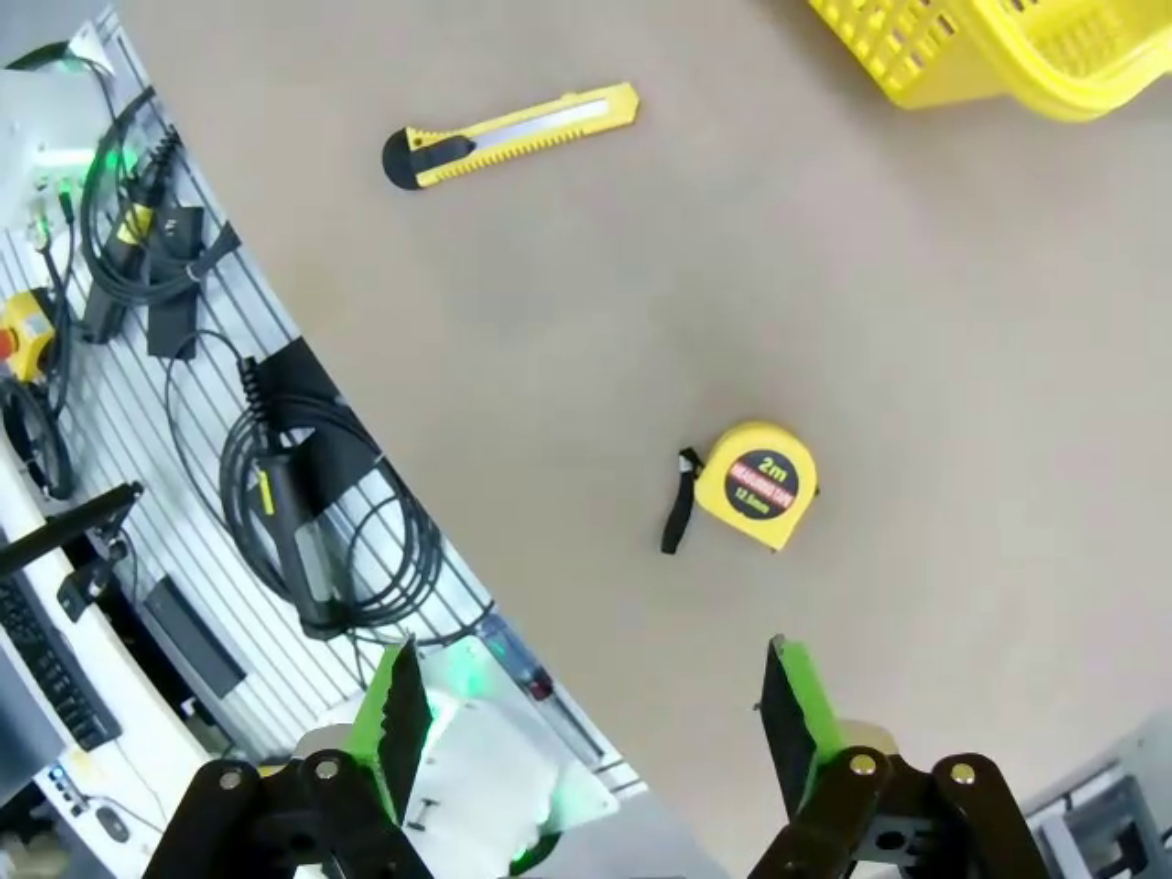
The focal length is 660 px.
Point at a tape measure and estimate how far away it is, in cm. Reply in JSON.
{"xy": [755, 484], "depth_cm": 33.9}
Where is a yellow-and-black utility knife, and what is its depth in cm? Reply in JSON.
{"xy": [422, 160], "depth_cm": 33.4}
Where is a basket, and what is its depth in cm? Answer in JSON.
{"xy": [1072, 59], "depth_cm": 19.3}
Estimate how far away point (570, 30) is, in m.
0.312
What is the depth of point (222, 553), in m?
0.622
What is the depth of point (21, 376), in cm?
55.3
